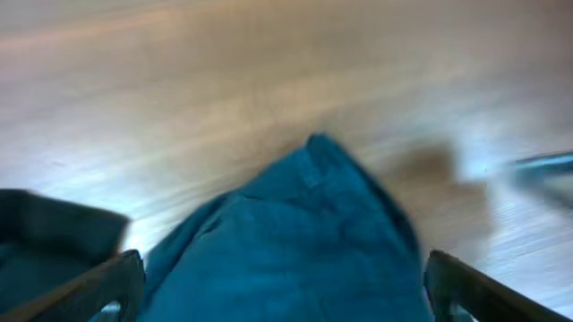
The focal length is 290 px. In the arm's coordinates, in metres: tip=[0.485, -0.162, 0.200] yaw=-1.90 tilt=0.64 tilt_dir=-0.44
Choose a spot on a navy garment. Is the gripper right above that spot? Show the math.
Navy garment: at (295, 249)
Spot straight below the gripper: (269, 229)
Gap right in the picture ~ 0.027 m
Gap up in the picture ~ -0.020 m
Picture right, in the arm's axes = (cos(yaw), sin(yaw)) = (cos(-1.90), sin(-1.90)) = (-0.323, -0.946)
Picture up, in the arm's axes = (-sin(yaw), cos(yaw)) = (0.946, -0.323)
Move = gap right * picture right + gap up * picture up = 0.027 * (-0.323, -0.946) + (-0.020) * (0.946, -0.323) = (-0.028, -0.019) m
Goal = tip + move = (0.485, -0.162) + (-0.028, -0.019) = (0.457, -0.181) m
Distance to move = sqrt((-0.028)**2 + (-0.019)**2) = 0.034 m
Lined up (within 0.02 m)? 0.034 >= 0.02, so no
